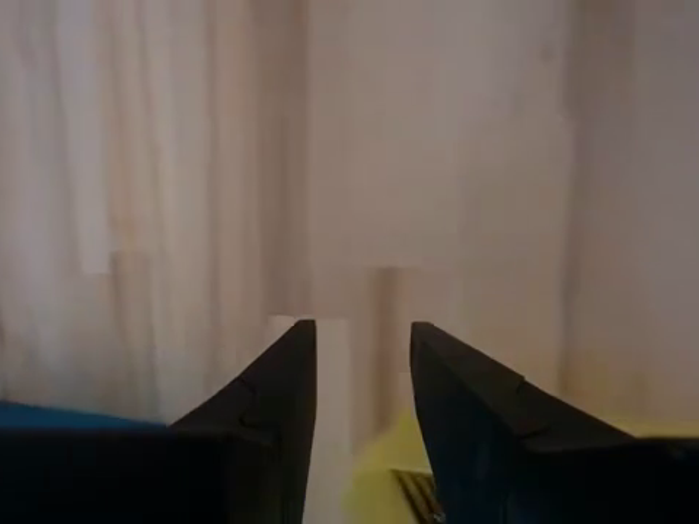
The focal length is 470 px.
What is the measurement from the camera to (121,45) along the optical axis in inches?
9.49

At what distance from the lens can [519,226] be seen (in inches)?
8.05

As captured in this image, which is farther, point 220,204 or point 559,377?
point 220,204

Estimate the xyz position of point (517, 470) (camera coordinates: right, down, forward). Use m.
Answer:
(0.022, 0.027, 0.061)

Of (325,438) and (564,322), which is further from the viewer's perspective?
(325,438)

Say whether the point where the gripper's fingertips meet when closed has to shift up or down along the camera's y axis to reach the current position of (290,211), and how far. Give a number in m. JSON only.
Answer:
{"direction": "up", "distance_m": 0.044}

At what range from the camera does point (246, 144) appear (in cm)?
23.0

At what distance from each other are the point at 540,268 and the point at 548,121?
0.061 m

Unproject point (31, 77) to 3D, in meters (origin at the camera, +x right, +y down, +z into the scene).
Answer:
(-0.179, -0.104, 0.257)

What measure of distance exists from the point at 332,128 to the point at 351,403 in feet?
0.437

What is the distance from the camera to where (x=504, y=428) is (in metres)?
0.064

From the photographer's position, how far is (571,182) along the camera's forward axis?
0.198 meters

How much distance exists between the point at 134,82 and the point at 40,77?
63 millimetres

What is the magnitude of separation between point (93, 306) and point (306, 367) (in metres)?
0.232

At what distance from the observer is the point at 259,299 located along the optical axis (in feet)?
0.782

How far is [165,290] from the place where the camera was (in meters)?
0.252

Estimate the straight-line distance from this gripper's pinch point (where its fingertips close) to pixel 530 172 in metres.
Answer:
0.129

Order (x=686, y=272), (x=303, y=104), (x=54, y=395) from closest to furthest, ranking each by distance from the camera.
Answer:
(x=686, y=272)
(x=303, y=104)
(x=54, y=395)

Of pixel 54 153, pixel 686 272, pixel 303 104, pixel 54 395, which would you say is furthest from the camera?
pixel 54 395

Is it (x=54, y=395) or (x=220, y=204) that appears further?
(x=54, y=395)

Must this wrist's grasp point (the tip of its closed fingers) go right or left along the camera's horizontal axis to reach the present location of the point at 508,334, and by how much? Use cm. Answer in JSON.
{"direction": "right", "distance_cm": 6.4}

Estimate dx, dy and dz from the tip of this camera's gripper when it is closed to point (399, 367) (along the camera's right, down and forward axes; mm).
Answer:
(18, 30, 115)

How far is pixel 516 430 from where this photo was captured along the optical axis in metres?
0.062

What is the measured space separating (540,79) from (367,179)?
0.082 meters

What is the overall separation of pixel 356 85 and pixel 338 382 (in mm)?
141

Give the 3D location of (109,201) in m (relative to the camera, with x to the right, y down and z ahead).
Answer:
(-0.132, -0.033, 0.254)

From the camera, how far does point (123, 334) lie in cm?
26.2
